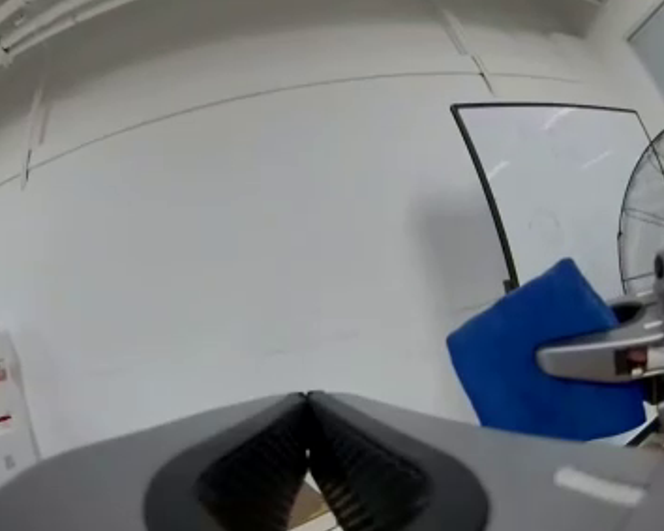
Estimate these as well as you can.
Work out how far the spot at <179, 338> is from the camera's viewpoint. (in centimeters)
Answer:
roughly 90.9 cm
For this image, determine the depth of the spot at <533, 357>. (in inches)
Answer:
roughly 8.2 in
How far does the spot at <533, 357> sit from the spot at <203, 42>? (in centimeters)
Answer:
roughly 176.7 cm
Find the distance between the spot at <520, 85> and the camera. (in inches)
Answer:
roughly 49.8 in
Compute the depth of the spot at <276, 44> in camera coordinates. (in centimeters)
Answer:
roughly 117.1 cm
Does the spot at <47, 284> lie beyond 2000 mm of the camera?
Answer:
no
